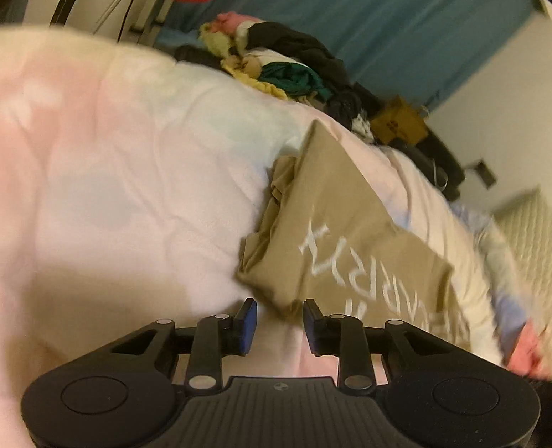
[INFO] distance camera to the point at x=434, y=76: 128.0 centimeters.
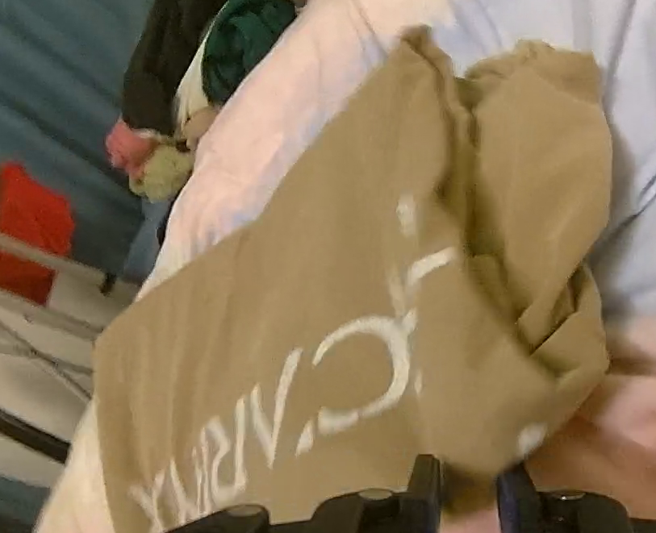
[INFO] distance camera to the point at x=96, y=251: 138.0 centimeters.
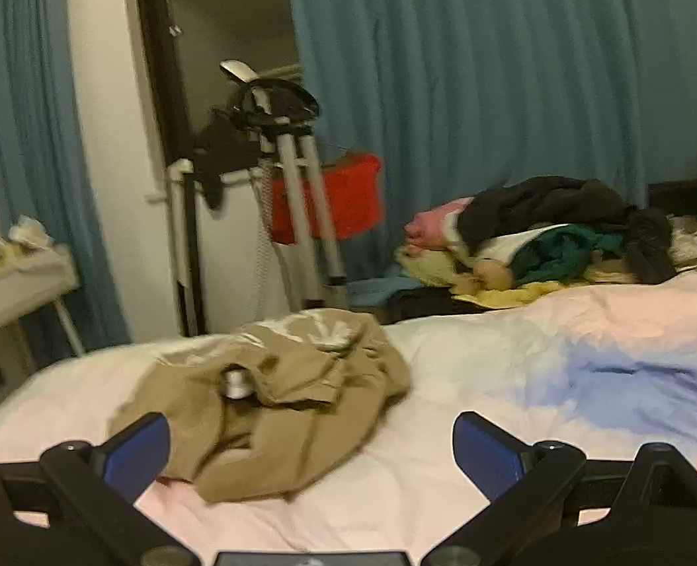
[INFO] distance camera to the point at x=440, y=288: 126.9 centimeters.
